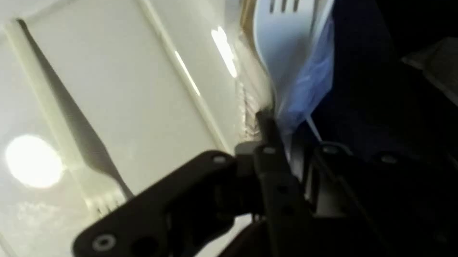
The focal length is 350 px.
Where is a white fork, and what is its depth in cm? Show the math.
Position in the image: (283, 23)
Edges: (255, 8), (313, 14)
Apparent size = √((313 - 255)² + (14 - 8)²) = 58 px
True size ≈ 2.6 cm
Distance from the camera = focal length × true size / apparent size = 350 × 2.6 / 58 = 15.7 cm
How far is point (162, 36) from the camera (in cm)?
19.7
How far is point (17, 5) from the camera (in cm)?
19.5
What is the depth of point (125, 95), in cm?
20.8
